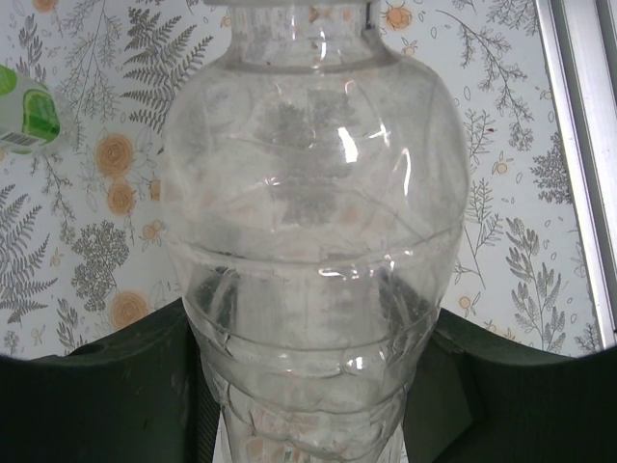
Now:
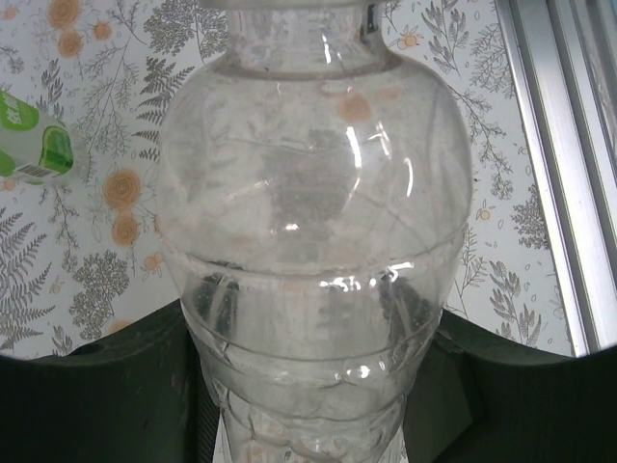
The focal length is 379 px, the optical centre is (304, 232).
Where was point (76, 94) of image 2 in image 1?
[57, 53]
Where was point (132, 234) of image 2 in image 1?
[128, 203]
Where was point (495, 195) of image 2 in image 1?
[513, 146]
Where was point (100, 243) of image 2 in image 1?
[97, 213]
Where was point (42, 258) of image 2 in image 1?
[40, 231]
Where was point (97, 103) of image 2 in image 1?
[81, 63]
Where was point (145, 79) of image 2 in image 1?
[129, 33]
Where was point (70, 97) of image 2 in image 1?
[51, 58]
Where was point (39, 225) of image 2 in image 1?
[32, 196]
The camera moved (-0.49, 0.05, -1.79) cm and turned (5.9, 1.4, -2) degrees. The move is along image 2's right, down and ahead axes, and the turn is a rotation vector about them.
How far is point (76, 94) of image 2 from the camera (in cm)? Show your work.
Same point in image 1: (57, 53)
Lens distortion: small
With the camera's turn undone = (57, 53) rotated by (-5.9, -1.4, 2) degrees = (60, 88)
Parallax in x = 60 - 76 = -16 px
Pixels from centre = 60 - 304 = -244 px
Depth = (focal length * move right - pixels from centre * move ahead) / parallax = (379 * (-0.49) - (-244) * (-1.79)) / (-16) = (-185.71 - 436.76) / (-16) = -622.47 / (-16) = 38.9 cm
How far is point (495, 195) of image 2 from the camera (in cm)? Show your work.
Same point in image 1: (513, 146)
Lens distortion: small
With the camera's turn undone = (513, 146) rotated by (-5.9, -1.4, 2) degrees = (500, 194)
Parallax in x = 500 - 495 = 5 px, too small to triangulate
Estimated depth ≈ 31.5 cm
